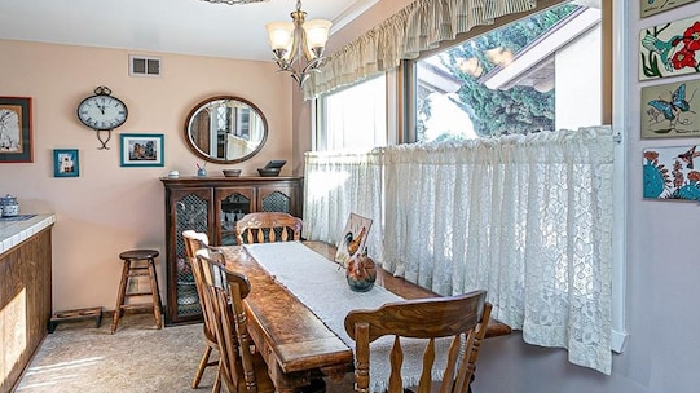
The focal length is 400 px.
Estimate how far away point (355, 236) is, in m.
2.027
